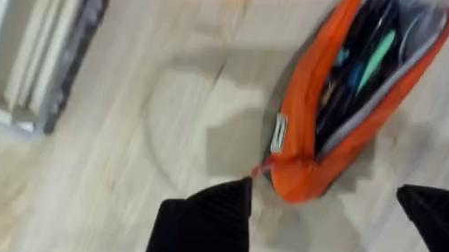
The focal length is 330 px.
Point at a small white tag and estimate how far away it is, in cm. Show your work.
Pixel: (279, 132)
Endpoints: (274, 153), (283, 115)
Apparent size = √((283 − 274)² + (153 − 115)²) = 39 px
Physical size ≈ 3.8 cm
Distance from the camera = focal length × physical size / apparent size = 330 × 3.8 / 39 = 32.2 cm
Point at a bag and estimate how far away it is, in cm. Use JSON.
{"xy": [312, 155], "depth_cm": 27.6}
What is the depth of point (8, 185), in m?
0.377
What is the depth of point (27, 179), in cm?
37.6
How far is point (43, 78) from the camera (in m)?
0.312
